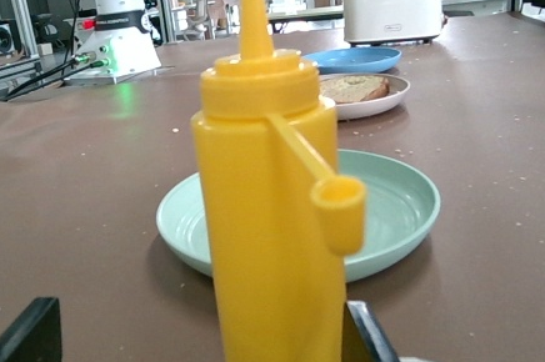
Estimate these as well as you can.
Operator: Is it the plate at <403, 196> or the bottle that's closer to the gripper fingers?
Robot: the bottle
